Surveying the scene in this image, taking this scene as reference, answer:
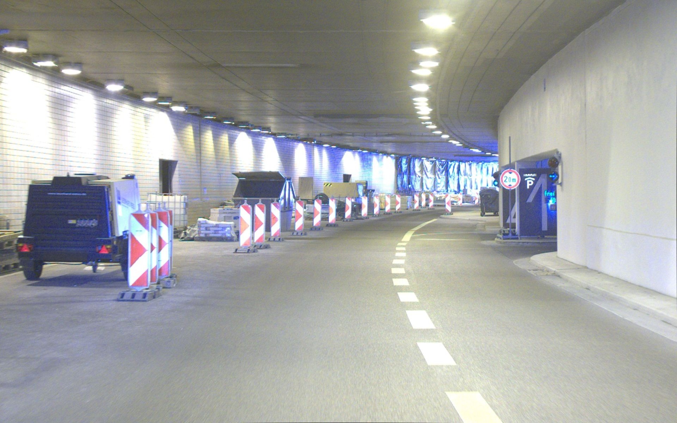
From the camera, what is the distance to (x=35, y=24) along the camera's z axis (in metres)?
21.5

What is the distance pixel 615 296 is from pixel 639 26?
4202 millimetres

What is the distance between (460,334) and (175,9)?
903cm

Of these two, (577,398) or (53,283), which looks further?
(53,283)

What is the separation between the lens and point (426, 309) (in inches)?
617

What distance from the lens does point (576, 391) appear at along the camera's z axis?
9.30 m

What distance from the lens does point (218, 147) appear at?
48.8m

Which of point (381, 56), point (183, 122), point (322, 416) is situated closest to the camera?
point (322, 416)

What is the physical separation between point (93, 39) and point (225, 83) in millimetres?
9664

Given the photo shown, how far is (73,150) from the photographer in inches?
1182

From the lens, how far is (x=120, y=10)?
19571 millimetres

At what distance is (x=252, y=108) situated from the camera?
44.0m

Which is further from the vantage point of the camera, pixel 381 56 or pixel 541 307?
pixel 381 56

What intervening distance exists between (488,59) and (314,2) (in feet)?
29.1

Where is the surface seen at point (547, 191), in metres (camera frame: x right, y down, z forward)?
(6.26, -0.47, 35.84)

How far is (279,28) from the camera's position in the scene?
21803mm

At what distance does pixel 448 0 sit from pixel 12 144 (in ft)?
36.8

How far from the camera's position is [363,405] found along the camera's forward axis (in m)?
8.65

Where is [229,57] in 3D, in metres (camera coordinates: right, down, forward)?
(-2.38, -3.30, 26.80)

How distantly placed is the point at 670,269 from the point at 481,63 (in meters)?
12.0

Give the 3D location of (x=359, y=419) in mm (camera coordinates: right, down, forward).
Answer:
(154, 1415, 8107)

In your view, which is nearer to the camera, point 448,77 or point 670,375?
point 670,375

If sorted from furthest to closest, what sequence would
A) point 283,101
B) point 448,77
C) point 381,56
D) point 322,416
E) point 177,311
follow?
1. point 283,101
2. point 448,77
3. point 381,56
4. point 177,311
5. point 322,416
